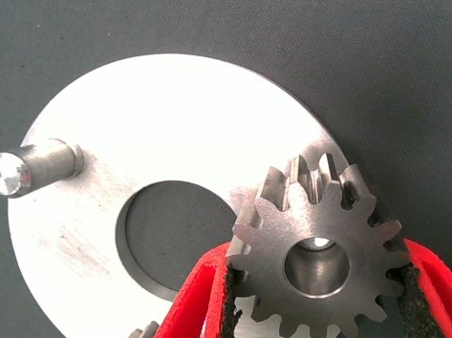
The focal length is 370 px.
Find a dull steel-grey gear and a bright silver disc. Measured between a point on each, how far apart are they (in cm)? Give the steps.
Dull steel-grey gear: pixel (310, 254), depth ~ 9.6 cm
Bright silver disc: pixel (204, 121), depth ~ 12.0 cm
Offset in the image plane ~ 5.0 cm
Depth offset = 12.0 - 9.6 = 2.4 cm
Straight-line distance = sqrt(offset in the image plane**2 + depth offset**2) = sqrt(5.0**2 + 2.4**2) = 5.5 cm
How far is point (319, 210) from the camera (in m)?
0.078
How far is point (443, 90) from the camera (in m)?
0.119
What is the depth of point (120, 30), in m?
0.123
